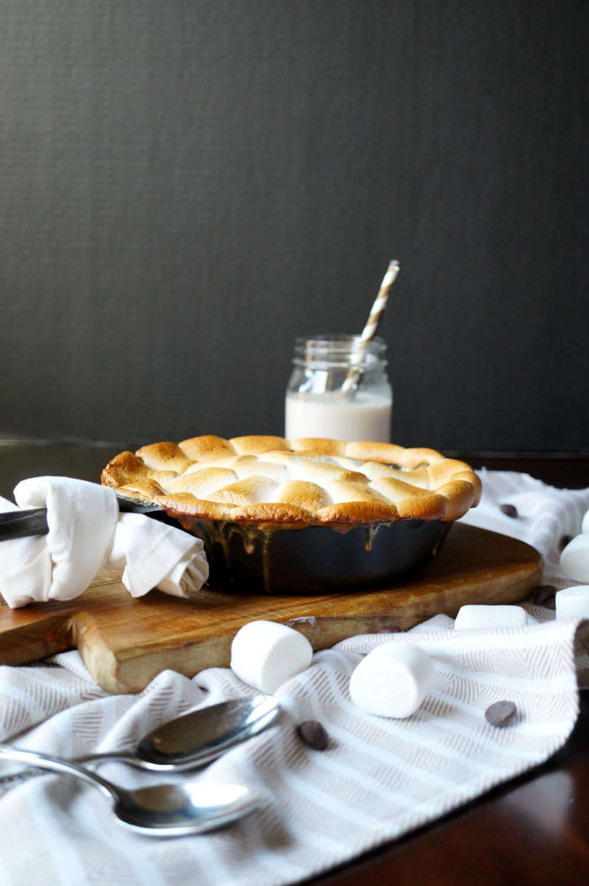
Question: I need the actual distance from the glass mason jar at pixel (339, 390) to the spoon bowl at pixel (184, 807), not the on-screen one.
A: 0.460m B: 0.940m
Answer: A: 0.460m

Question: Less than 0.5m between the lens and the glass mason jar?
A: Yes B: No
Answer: B: No

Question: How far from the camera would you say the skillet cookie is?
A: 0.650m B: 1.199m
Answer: A: 0.650m

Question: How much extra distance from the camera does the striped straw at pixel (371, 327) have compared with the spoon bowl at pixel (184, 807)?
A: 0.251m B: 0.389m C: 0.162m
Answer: B: 0.389m

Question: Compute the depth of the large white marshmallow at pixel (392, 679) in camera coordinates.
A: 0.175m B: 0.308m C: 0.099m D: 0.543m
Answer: D: 0.543m

